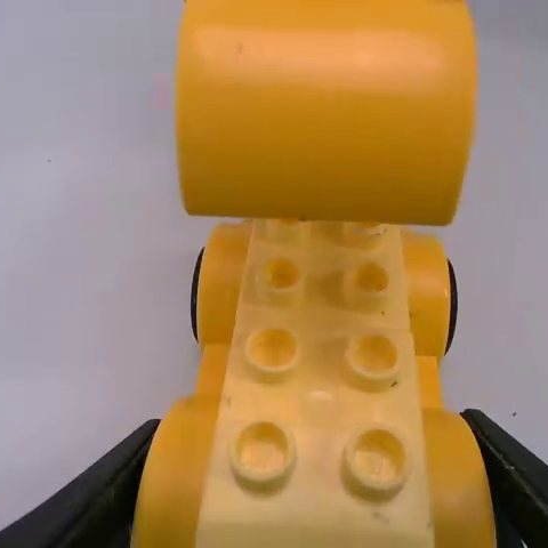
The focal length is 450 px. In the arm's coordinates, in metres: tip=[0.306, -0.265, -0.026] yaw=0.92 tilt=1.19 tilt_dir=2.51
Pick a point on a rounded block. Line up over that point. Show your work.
Rounded block: pixel (327, 114)
Going straight down, the gripper lands at: (310, 440)
Gap right in the picture ≈ 0.007 m
Gap up in the picture ≈ 0.011 m
Picture right, in the arm's axes = (cos(yaw), sin(yaw)) = (cos(0.92), sin(0.92)) = (0.606, 0.796)
Picture up, in the arm's axes = (-sin(yaw), cos(yaw)) = (-0.796, 0.606)
Move = gap right × picture right + gap up × picture up = 0.007 × (0.606, 0.796) + 0.011 × (-0.796, 0.606) = (-0.005, 0.012) m
Target = tip + move = (0.306, -0.265) + (-0.005, 0.012) = (0.301, -0.253) m
Distance to move = √((-0.005)² + 0.012²) = 0.013 m
Lined up before moving (within 0.02 m)? 0.013 < 0.02, so yes
